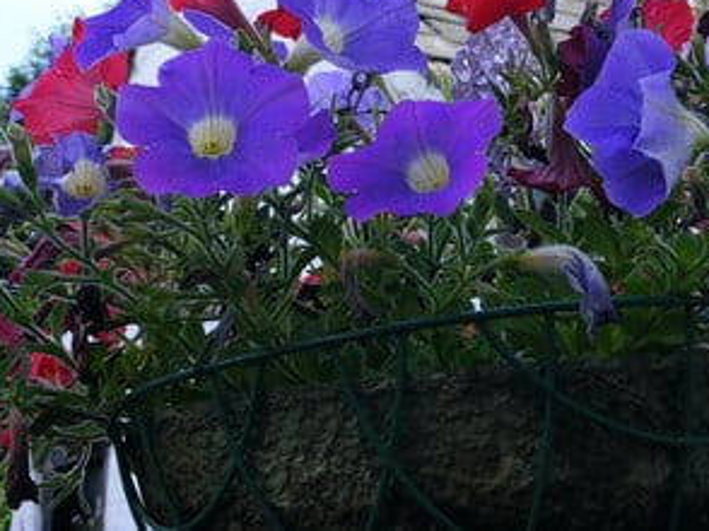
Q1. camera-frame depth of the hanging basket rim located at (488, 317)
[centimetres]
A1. 112.6 centimeters

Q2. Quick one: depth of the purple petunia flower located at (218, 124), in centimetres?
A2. 116.9 centimeters

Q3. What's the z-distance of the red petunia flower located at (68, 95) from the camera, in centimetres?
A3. 131.9 centimeters

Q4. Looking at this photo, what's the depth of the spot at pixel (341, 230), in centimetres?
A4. 122.8 centimeters

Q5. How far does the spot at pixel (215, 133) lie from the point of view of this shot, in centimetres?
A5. 116.6 centimeters

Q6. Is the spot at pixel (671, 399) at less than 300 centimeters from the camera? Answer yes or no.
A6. yes

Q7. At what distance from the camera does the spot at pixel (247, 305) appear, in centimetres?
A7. 120.8 centimeters

